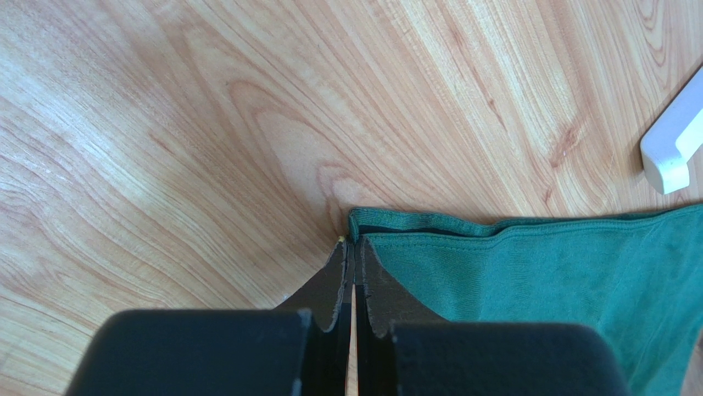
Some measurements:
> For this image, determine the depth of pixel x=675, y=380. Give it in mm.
Somewhere near 384 mm.
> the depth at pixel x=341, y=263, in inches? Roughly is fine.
The camera is 4 in from pixel x=341, y=263.
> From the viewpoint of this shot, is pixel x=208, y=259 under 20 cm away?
Yes
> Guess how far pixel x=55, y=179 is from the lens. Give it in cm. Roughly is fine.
Depth: 10 cm.
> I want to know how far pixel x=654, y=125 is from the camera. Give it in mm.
Its depth is about 243 mm.
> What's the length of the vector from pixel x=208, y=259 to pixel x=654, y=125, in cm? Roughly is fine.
It's about 29 cm.
